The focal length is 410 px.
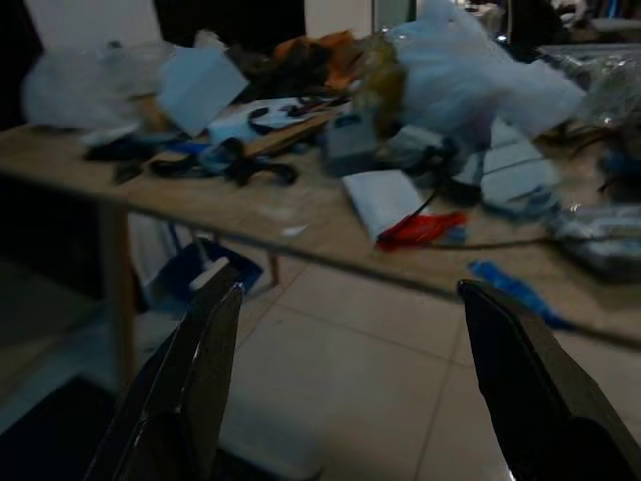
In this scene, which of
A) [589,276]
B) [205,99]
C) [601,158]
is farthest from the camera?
[205,99]

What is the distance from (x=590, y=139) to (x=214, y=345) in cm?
46.8

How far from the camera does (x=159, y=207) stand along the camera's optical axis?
395mm

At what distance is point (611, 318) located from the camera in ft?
0.754

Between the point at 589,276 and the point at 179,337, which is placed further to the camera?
the point at 589,276

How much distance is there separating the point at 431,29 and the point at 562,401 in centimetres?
43.1

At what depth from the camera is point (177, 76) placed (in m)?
0.540

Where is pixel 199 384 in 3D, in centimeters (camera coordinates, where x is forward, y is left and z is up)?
(7.5, 2.2, -2.8)

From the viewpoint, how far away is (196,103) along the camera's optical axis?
536 millimetres

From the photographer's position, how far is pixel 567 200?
33.0 centimetres

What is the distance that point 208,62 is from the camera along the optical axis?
0.530 meters

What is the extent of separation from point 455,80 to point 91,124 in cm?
49.7

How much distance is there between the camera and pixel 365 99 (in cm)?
44.4

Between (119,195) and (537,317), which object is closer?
(537,317)

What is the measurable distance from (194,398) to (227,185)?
0.366 meters

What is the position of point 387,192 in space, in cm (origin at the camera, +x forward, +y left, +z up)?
(35.4, -5.9, 3.5)

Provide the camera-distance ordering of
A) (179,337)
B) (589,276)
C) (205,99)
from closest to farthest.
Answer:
(179,337)
(589,276)
(205,99)

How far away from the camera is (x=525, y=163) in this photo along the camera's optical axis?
1.161ft

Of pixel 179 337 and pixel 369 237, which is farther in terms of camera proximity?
pixel 369 237

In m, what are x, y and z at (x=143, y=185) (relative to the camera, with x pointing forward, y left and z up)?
(0.434, 0.186, 0.050)

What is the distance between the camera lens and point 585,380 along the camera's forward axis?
71mm

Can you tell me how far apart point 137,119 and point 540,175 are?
1.712 ft

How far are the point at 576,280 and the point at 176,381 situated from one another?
265 millimetres
